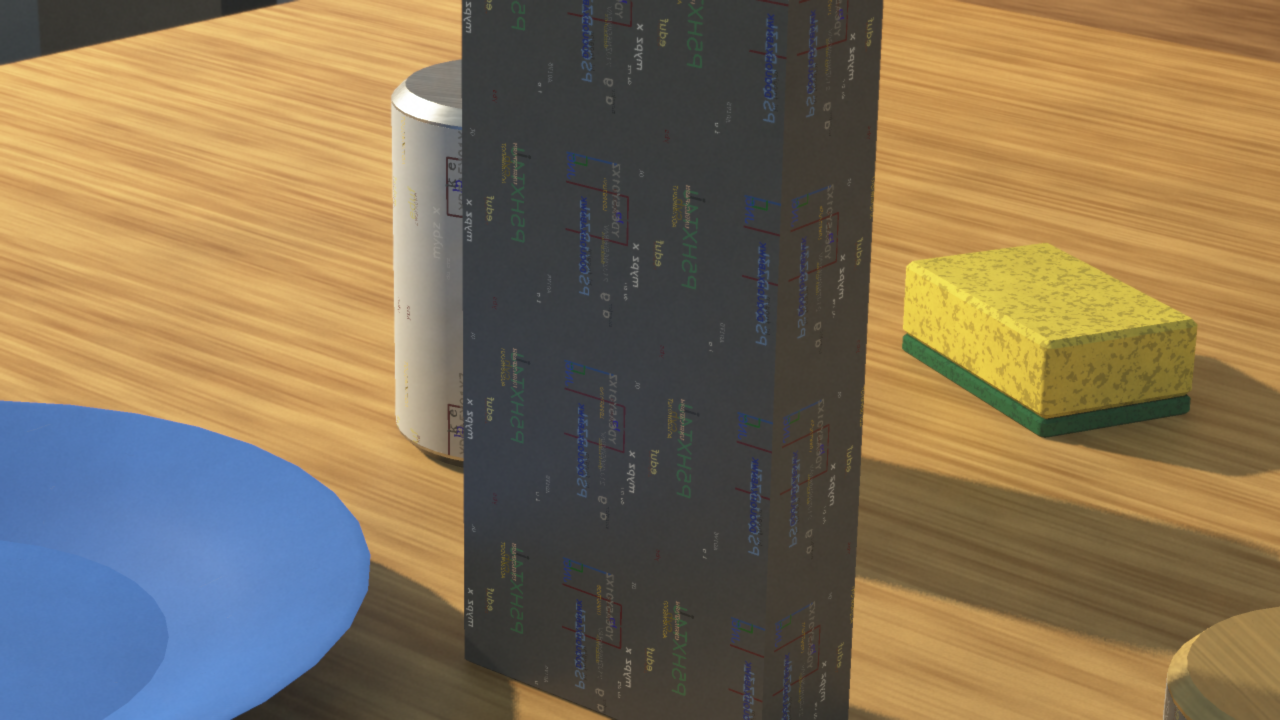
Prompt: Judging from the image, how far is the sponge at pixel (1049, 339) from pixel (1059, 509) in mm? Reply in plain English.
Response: About 65 millimetres.

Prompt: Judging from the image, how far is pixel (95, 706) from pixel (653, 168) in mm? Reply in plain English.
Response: About 191 millimetres.

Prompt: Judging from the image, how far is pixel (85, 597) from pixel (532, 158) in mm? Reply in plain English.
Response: About 182 millimetres.

